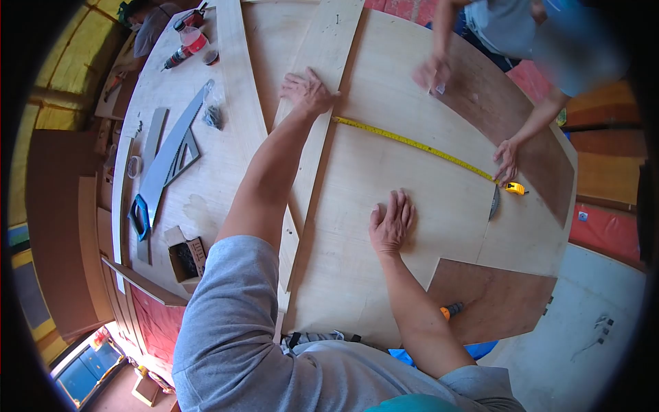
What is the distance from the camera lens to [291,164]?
0.37 m

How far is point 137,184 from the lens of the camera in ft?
1.79

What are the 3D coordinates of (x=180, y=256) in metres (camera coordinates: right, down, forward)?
(-0.488, 0.141, 0.552)

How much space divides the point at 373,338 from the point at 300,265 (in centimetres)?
39.2

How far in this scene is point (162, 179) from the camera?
1.786ft

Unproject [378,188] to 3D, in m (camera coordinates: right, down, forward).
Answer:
(0.135, -0.071, 0.588)

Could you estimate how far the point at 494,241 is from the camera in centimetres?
61.9

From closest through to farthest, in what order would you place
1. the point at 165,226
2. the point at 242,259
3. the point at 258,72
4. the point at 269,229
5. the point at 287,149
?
1. the point at 242,259
2. the point at 269,229
3. the point at 287,149
4. the point at 258,72
5. the point at 165,226

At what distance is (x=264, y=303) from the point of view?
20.6 cm

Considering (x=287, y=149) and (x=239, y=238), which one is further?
(x=287, y=149)

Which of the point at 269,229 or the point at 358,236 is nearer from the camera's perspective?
the point at 269,229

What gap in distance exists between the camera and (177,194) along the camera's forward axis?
0.57m

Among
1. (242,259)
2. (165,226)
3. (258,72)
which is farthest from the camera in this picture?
(165,226)

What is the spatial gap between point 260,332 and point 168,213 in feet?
2.10

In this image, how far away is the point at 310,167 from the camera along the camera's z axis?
55.2cm

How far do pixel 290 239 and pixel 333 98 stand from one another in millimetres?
384

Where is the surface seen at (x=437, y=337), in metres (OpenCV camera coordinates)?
(0.181, 0.212, 0.281)

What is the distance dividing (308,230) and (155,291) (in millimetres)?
823

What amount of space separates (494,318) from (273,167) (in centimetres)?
107.9

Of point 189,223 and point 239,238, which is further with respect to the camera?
point 189,223

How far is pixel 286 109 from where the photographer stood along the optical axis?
0.53m

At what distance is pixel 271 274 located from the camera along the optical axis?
0.760 ft

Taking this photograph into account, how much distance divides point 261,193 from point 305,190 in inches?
10.32
